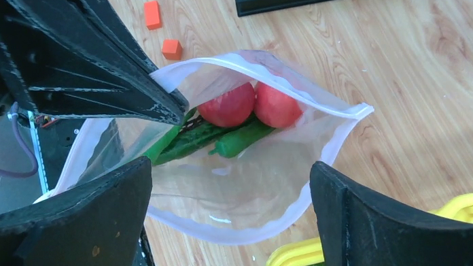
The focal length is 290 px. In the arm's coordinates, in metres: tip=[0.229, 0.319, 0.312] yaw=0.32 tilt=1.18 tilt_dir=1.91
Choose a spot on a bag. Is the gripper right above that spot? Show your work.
Bag: at (255, 192)
Going straight down, the gripper lands at: (250, 200)
Offset right in the picture: about 0.008 m
Offset up in the picture: about 0.011 m
Picture right, in the arm's axes = (cos(yaw), sin(yaw)) = (cos(0.32), sin(0.32)) = (0.949, 0.315)
Picture up, in the arm's axes = (-sin(yaw), cos(yaw)) = (-0.315, 0.949)
Move = offset right * picture right + offset up * picture up = 0.008 * (0.949, 0.315) + 0.011 * (-0.315, 0.949) = (0.004, 0.013) m
Target = tip + move = (0.229, 0.319) + (0.004, 0.013) = (0.233, 0.332) m
Length of the move = sqrt(0.004^2 + 0.013^2) = 0.014 m
Lined up (within 0.02 m)? 0.014 < 0.02, so yes
